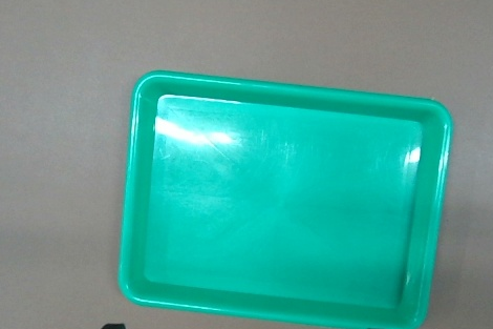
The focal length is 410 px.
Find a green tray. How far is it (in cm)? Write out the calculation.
Position in the image: (283, 203)
Edge pixels: (126, 185), (438, 219)
Span in the image = √((438 - 126)² + (219 - 185)²) = 314 px
True span ≈ 33.6 cm
Depth = focal length · true span / span in the image = 410 · 33.6 / 314 = 43.9 cm
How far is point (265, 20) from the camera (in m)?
0.440
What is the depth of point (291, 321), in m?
0.444
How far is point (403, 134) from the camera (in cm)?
44.7
